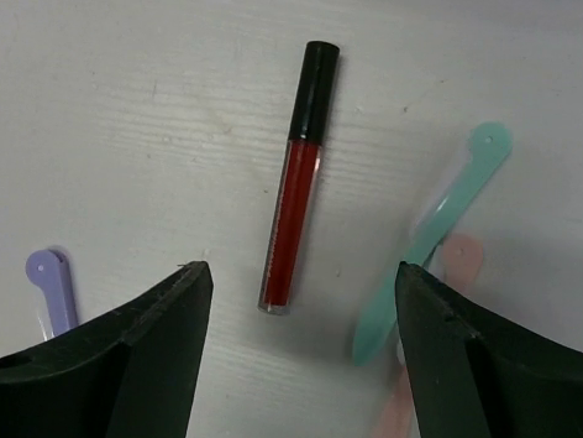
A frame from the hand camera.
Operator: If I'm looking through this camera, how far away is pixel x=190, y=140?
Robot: It's 0.197 m away.
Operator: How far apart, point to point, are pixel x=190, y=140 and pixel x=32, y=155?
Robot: 0.070 m
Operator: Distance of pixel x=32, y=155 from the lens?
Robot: The depth is 0.206 m.
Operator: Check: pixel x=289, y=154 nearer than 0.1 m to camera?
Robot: no
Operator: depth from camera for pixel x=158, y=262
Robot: 0.199 m from the camera.
